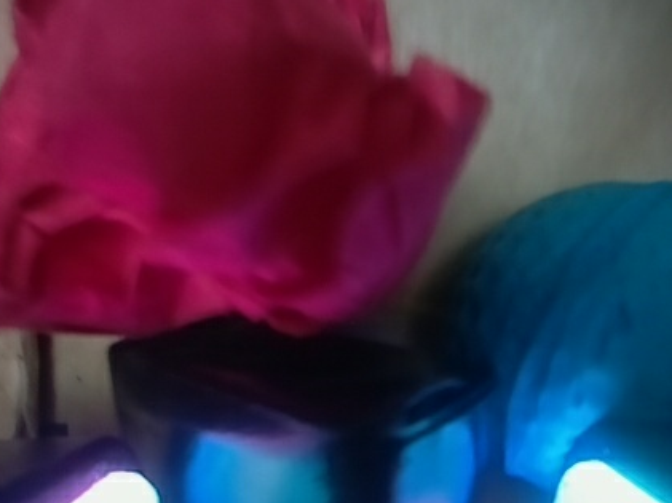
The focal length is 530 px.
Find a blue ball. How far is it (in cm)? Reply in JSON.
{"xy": [620, 301], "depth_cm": 4.4}
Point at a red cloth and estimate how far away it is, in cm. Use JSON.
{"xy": [208, 146], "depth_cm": 3.0}
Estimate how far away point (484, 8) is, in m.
0.069
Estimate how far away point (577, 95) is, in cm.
6.9
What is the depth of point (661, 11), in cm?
6.7
